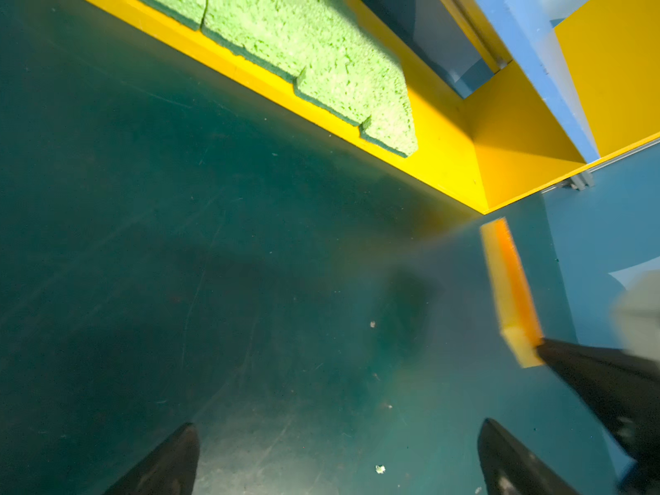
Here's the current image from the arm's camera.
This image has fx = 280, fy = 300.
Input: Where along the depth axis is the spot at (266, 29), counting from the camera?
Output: 205 millimetres
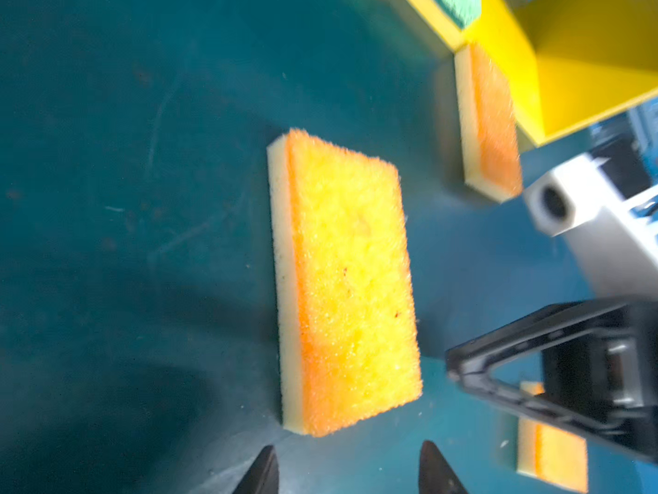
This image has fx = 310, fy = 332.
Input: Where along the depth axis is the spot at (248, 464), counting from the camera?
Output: 114 millimetres
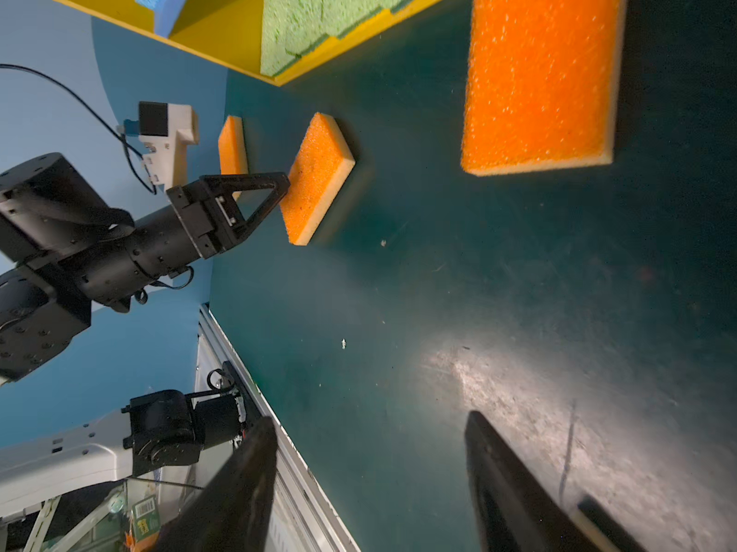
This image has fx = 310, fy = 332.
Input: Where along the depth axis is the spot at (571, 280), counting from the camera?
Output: 161 millimetres
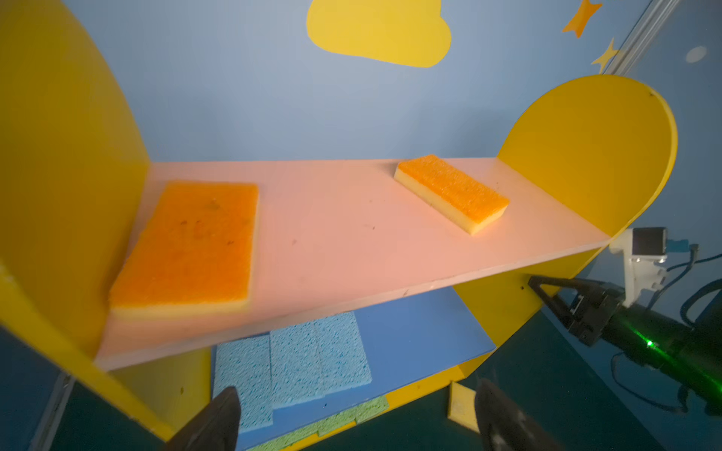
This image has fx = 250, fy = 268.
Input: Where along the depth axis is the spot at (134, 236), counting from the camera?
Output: 178 millimetres
